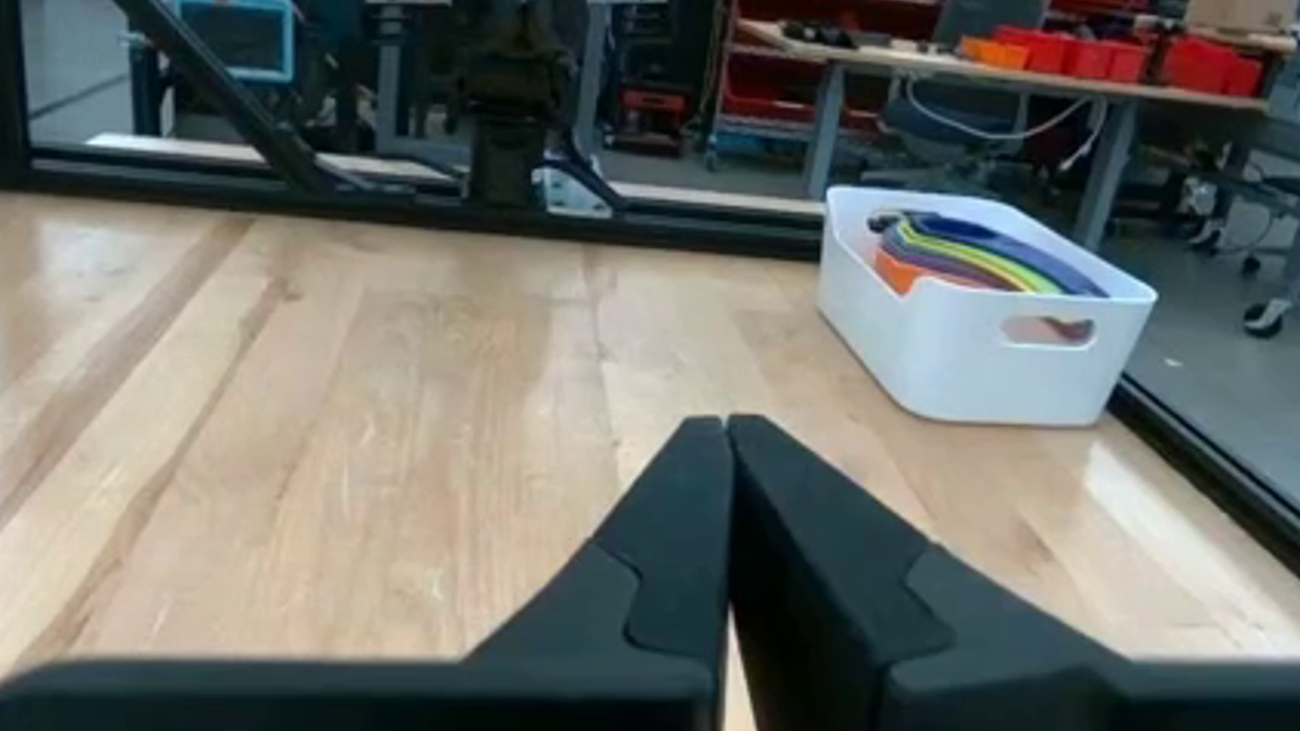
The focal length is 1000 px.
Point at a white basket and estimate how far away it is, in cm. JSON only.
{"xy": [929, 339], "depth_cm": 51.9}
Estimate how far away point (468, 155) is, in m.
0.794
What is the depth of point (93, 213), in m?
0.669
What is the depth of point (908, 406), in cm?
53.9
